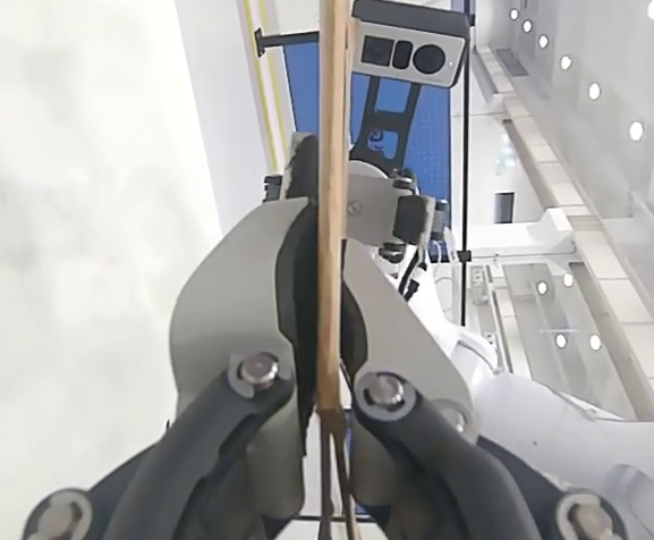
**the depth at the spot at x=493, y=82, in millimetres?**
~6818 mm

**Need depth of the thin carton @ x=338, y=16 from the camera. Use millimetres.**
~110 mm

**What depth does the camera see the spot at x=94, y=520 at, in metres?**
~0.072 m

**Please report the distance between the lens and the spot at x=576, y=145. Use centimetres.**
~629.0 cm

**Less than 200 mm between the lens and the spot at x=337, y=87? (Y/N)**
Y

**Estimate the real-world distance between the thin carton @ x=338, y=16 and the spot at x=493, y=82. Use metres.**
~7.417 m

